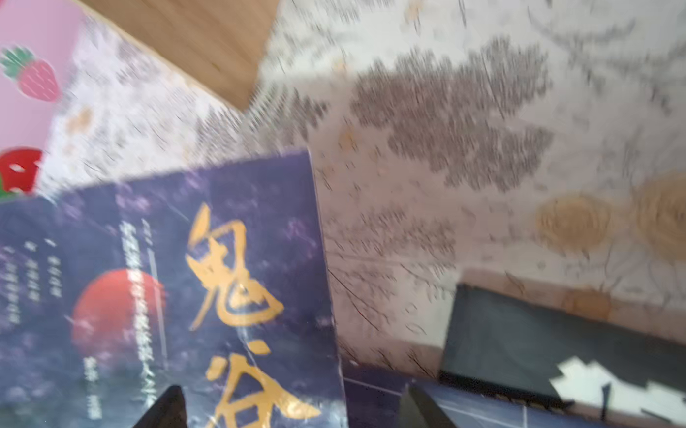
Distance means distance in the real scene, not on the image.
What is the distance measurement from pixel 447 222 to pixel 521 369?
0.265ft

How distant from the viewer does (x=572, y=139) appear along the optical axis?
0.653 feet

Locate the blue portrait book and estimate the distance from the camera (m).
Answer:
(142, 313), 0.117 m

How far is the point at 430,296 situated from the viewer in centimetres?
21.3

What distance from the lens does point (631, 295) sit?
178mm

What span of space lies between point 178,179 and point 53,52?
64.7 centimetres

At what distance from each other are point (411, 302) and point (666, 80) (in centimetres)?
16.2

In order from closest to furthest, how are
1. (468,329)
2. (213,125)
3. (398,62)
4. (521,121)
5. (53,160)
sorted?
1. (468,329)
2. (521,121)
3. (398,62)
4. (213,125)
5. (53,160)

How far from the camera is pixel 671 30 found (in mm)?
191

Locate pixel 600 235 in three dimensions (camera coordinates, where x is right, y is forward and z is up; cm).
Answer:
(12.6, 18.6, -1.0)

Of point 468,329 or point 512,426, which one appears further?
point 468,329

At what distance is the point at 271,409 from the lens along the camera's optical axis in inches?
4.58

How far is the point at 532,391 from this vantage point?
173 millimetres

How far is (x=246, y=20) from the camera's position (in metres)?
0.276

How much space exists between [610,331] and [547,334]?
23mm

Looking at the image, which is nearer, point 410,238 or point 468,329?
point 468,329

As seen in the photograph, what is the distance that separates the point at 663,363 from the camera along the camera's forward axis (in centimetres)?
15.7

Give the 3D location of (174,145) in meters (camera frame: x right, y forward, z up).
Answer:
(-0.187, 0.343, 0.071)
